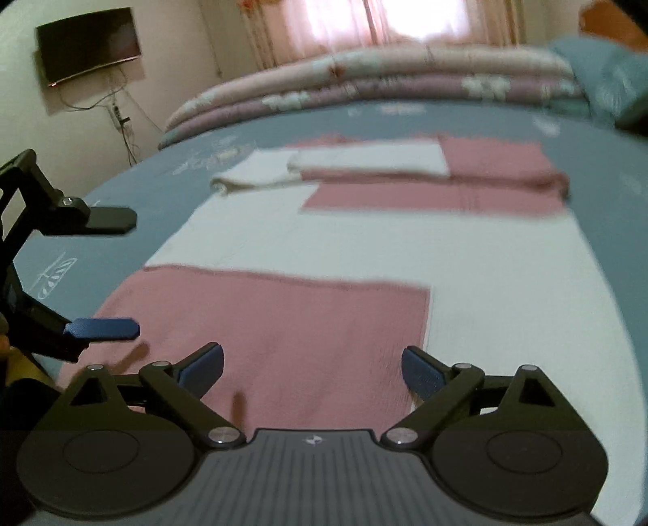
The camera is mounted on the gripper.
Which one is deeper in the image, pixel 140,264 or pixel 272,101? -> pixel 272,101
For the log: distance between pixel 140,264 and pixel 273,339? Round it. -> 9 inches
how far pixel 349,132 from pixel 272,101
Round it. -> 25 inches
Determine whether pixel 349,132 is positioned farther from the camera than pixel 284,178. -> yes
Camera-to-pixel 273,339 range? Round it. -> 7 inches
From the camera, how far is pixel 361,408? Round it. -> 6 inches
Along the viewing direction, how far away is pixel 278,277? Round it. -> 9 inches
